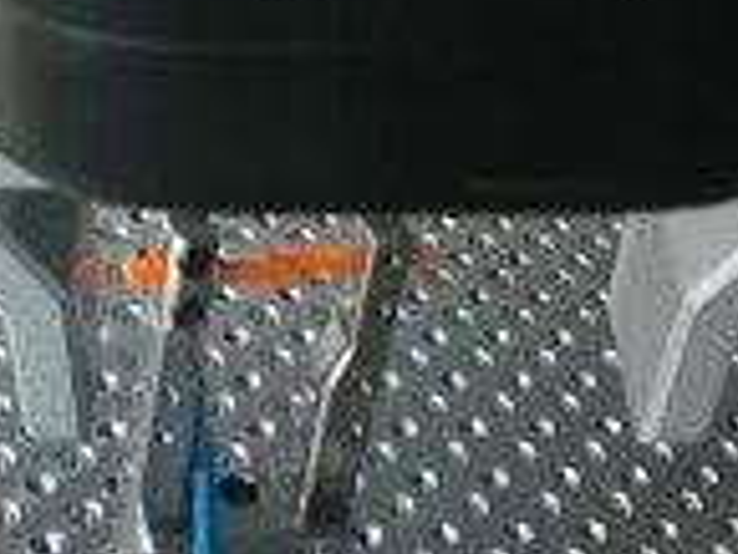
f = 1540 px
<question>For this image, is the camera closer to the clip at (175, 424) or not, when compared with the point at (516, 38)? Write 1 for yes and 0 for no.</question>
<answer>0</answer>
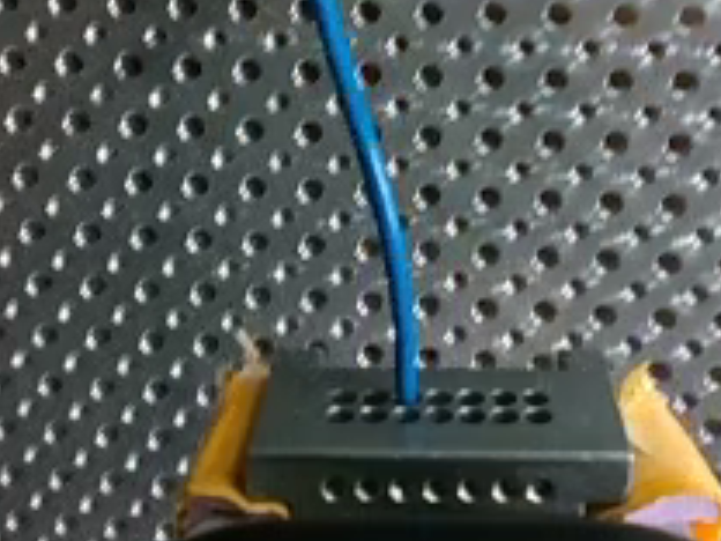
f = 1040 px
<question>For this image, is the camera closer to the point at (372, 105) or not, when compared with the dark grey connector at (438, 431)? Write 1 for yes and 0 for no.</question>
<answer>0</answer>
